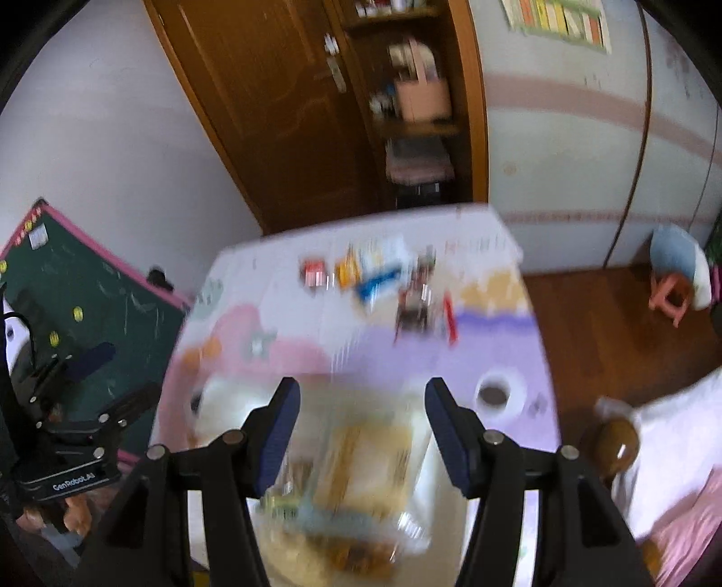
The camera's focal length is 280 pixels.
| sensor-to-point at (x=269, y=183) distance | 149.7 centimeters |
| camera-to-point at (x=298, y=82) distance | 98.8 centimeters |
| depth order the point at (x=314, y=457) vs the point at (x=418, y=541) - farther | the point at (x=314, y=457) |
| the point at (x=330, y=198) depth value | 159.6 centimeters |
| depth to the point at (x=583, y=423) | 71.9 centimeters |
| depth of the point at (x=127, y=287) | 58.5 centimeters |
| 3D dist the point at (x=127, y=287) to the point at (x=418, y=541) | 87.7 centimeters |
